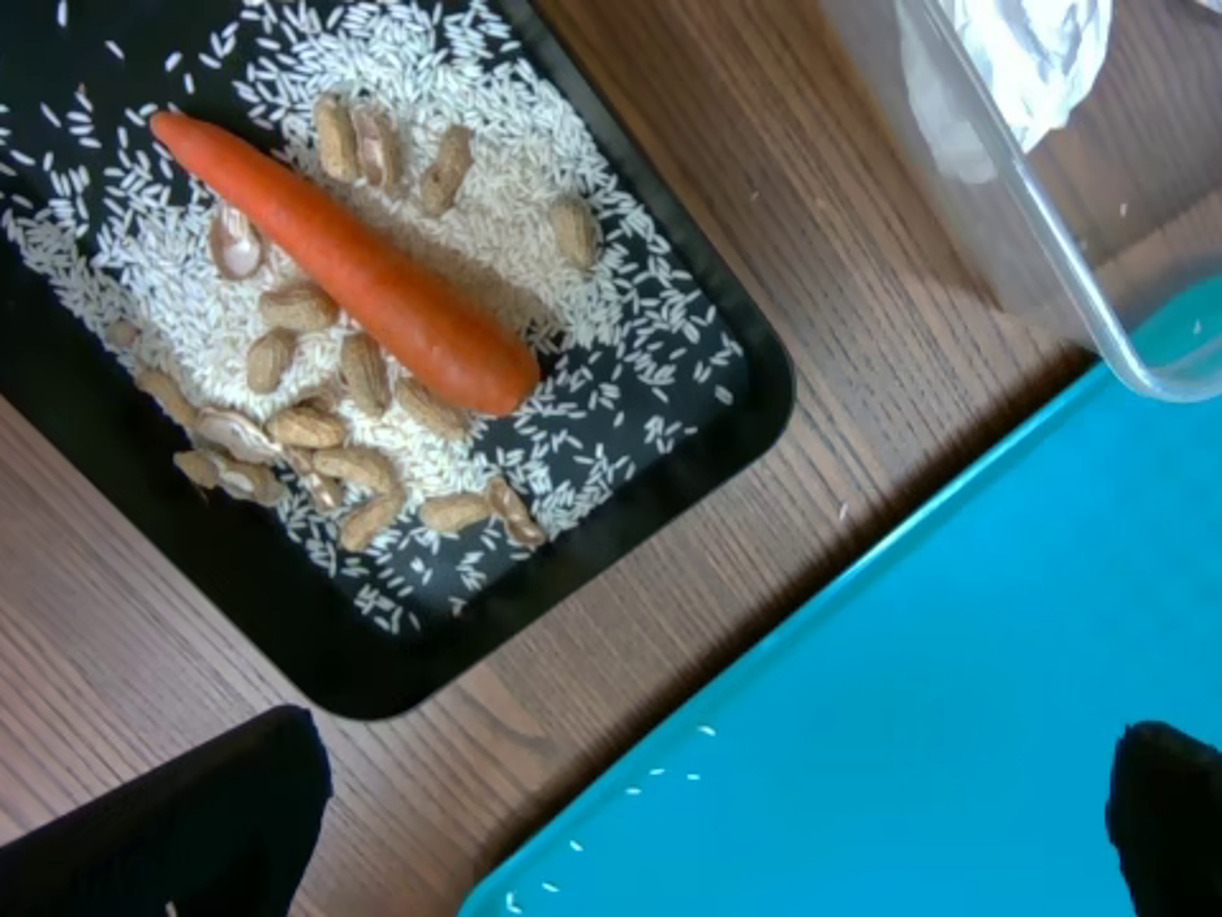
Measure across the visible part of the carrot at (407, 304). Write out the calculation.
Physical size ≈ 12.3 cm
Endpoints: (207, 123), (517, 403)
Apparent size = √((517 − 207)² + (403 − 123)²) = 418 px
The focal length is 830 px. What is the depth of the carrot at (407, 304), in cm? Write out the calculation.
Depth = focal length × physical size / apparent size = 830 × 12.3 / 418 = 24.4 cm
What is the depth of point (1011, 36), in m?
0.238
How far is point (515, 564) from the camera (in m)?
0.294
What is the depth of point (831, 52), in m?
0.261
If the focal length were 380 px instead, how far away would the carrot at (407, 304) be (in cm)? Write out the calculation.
Depth = focal length × physical size / apparent size = 380 × 12.3 / 418 = 11.2 cm
